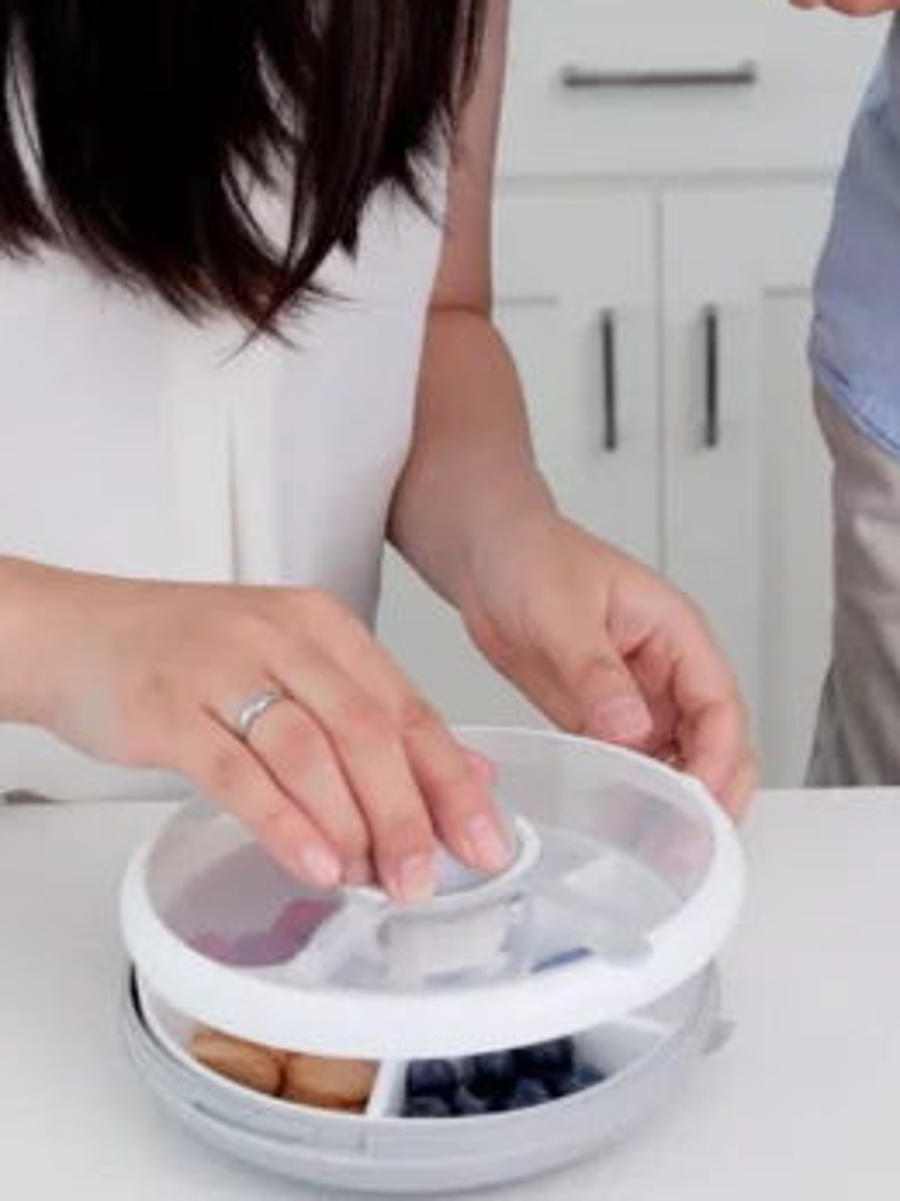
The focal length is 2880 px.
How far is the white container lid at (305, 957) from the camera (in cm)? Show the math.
Endpoints: (136, 981), (735, 828)
True span: about 18.6 cm
Span in the image = sqrt((735 - 136)^2 + (981 - 828)^2) = 618 px
Depth = focal length * true span / span in the image = 2880 * 18.6 / 618 = 86.7 cm
